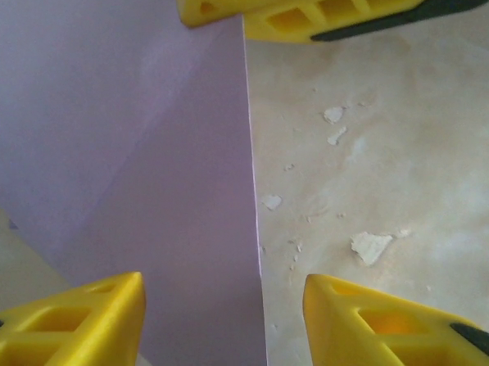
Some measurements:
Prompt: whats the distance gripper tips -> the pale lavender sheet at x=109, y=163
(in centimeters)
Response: Around 6.4 centimeters to the pale lavender sheet at x=109, y=163.

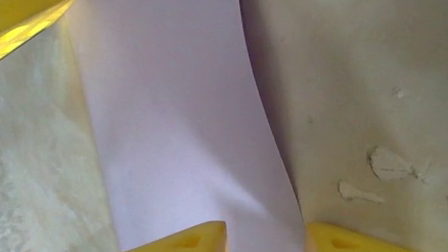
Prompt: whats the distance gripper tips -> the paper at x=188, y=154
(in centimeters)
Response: Around 3.9 centimeters to the paper at x=188, y=154.

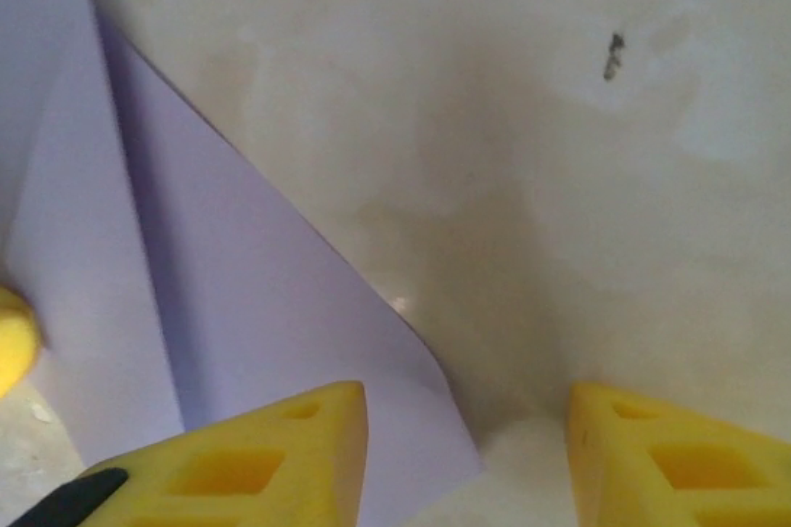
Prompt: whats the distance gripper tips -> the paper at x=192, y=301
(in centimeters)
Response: Around 6.2 centimeters to the paper at x=192, y=301.

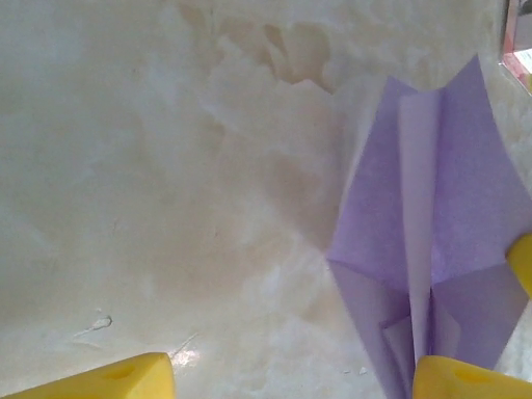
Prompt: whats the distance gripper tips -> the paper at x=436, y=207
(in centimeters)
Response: Around 12.3 centimeters to the paper at x=436, y=207.

